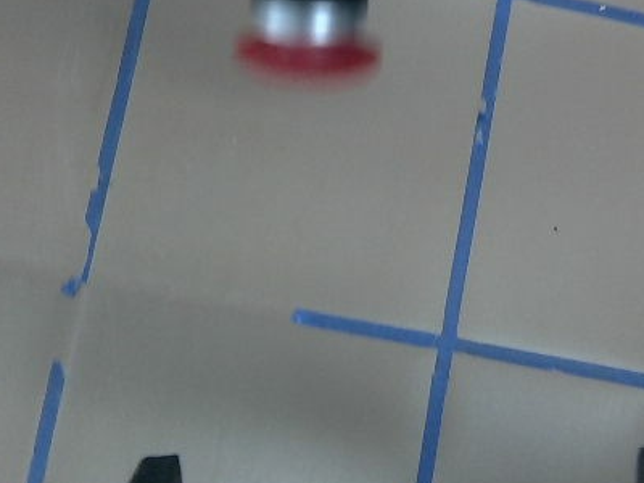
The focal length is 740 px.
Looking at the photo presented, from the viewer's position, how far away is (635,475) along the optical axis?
491mm

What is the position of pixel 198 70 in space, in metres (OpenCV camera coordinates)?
(-0.081, -0.113, 0.489)

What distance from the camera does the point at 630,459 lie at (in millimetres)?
492

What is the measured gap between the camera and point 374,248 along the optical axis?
1.608 ft

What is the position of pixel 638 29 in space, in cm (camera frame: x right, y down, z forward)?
(22.0, -14.7, 50.4)

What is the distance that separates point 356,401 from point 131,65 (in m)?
0.264

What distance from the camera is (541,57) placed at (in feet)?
1.640

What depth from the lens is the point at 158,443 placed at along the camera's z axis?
47.9cm

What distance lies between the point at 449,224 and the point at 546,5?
0.549ft

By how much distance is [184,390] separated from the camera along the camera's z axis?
0.481 meters

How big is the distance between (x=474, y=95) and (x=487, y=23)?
5.2 cm

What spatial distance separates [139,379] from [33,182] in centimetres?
14.3

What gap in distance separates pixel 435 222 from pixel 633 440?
0.194m

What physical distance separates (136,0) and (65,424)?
0.275 metres

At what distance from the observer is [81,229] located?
48.2 cm

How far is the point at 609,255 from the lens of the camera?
19.54 inches

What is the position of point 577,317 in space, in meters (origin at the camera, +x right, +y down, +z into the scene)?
(0.170, 0.051, 0.494)

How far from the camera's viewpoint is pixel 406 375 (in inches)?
19.20
